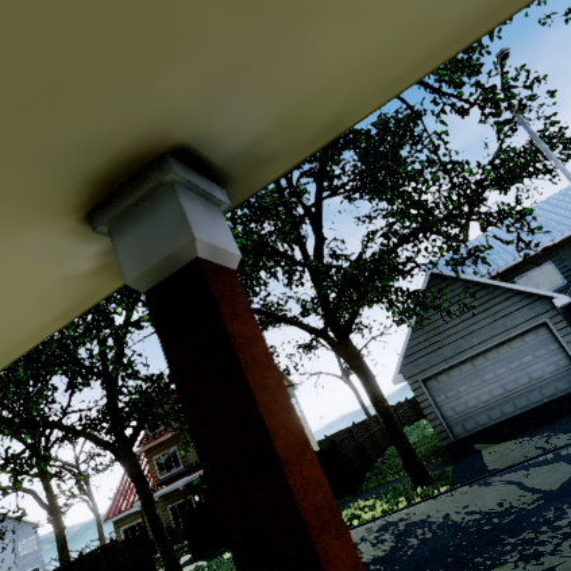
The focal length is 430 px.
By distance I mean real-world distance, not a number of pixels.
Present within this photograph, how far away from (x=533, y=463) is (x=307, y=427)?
21829mm

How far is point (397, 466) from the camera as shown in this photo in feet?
62.7

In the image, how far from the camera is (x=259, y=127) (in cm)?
80

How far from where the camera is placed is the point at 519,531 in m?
7.89

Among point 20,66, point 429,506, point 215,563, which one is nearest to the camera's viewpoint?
point 20,66

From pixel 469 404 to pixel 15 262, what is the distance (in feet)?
59.6

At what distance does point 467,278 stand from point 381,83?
57.7 ft

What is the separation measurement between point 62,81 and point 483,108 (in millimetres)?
14202

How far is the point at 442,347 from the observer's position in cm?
1733

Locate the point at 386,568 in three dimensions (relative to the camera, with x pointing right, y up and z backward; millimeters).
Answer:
(2017, -5660, -8995)

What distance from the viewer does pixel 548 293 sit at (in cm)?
1588

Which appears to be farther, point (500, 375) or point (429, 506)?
point (500, 375)

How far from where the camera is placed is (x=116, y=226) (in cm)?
80

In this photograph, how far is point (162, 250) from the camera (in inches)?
29.4

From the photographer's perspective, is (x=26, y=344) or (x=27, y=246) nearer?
(x=27, y=246)

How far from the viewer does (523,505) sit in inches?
352

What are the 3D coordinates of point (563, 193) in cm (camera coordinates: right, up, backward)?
(1732, 581, -2723)

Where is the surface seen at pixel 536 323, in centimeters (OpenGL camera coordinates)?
(916, -133, -1614)

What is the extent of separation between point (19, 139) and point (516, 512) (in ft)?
34.6

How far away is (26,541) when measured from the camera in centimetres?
4848

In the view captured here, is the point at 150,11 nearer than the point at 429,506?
Yes

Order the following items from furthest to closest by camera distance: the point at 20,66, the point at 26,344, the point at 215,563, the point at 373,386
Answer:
the point at 215,563
the point at 373,386
the point at 26,344
the point at 20,66

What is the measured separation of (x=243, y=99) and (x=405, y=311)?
11.4 metres
